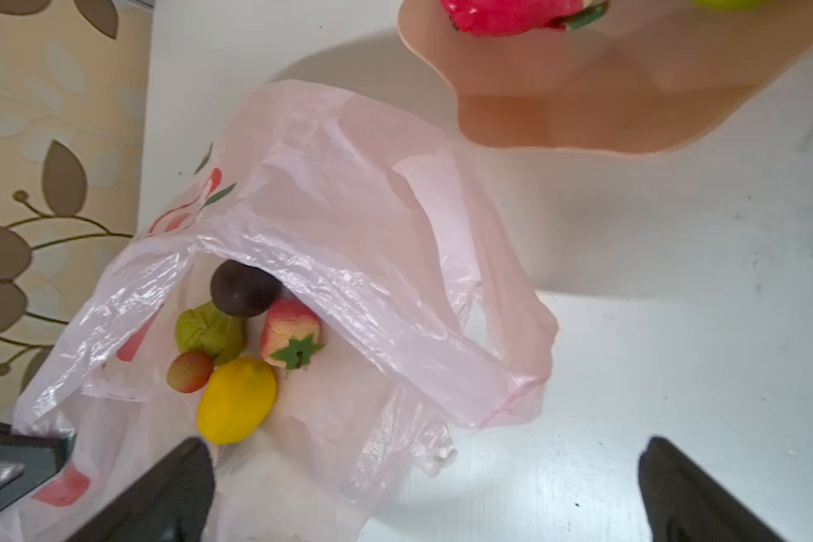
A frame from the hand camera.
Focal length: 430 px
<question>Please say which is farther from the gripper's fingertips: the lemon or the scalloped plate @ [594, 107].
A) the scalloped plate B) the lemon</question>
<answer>B)</answer>
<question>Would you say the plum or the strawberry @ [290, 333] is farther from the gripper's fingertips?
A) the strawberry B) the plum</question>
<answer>B)</answer>
